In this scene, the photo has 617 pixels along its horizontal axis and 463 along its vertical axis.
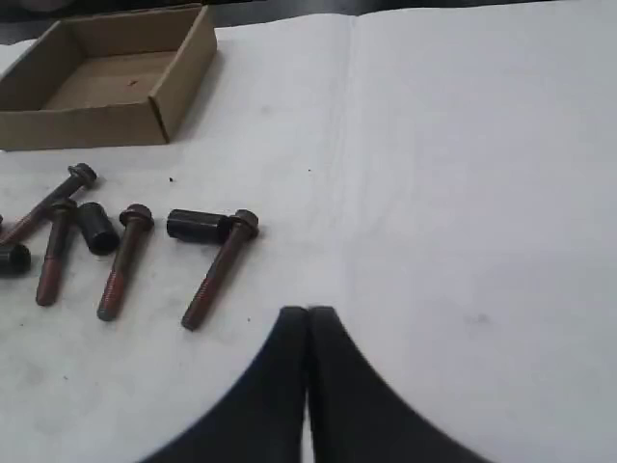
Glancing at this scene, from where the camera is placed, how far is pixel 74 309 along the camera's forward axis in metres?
0.27

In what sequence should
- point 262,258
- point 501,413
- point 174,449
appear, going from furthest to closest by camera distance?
point 262,258 > point 501,413 > point 174,449

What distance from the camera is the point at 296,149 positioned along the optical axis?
34.2 centimetres

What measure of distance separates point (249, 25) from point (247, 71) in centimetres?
9.4

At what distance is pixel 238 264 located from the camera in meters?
0.27

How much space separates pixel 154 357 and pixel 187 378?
2.3 centimetres

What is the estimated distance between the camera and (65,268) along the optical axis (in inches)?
11.29

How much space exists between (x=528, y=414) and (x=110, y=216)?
0.26m

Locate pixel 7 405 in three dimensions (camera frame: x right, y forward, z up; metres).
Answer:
(-0.146, 0.229, -0.094)

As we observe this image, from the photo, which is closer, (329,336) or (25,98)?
(329,336)

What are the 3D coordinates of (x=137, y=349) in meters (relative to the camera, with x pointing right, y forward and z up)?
(-0.088, 0.242, -0.071)

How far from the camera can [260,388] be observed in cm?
7.9

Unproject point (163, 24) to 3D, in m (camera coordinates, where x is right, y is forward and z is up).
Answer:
(-0.141, 0.457, 0.179)

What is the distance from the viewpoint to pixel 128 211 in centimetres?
29.3

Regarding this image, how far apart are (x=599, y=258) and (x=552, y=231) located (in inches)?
1.02

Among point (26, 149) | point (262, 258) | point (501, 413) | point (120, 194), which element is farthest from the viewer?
point (26, 149)

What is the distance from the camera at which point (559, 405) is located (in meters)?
0.20

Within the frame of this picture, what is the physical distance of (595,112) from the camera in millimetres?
330

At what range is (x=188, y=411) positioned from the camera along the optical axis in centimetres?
21.7

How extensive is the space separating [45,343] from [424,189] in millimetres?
232

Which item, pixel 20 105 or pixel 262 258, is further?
pixel 20 105

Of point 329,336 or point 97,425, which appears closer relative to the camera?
point 329,336

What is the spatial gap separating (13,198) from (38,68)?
150 millimetres
